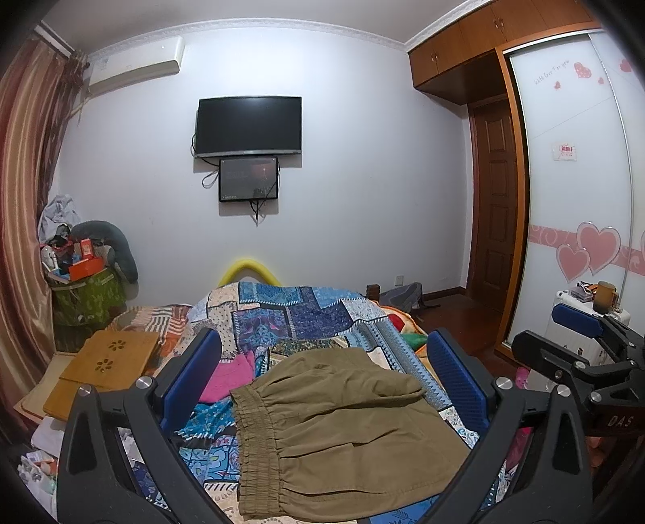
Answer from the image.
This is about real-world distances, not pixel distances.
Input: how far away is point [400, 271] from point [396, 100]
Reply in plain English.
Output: The actual distance between point [396, 100] and point [400, 271] is close to 1.52 m.
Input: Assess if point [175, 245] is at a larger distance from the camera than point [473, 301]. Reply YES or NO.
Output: NO
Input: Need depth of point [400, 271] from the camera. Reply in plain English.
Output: The camera is separated from point [400, 271] by 2.12 m.
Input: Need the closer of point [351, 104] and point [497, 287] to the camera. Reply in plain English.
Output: Comparing point [351, 104] and point [497, 287], the smaller distance from the camera belongs to point [351, 104].
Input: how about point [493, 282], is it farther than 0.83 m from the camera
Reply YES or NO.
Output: YES
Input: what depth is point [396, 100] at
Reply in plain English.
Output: The picture puts point [396, 100] at a depth of 1.75 m.
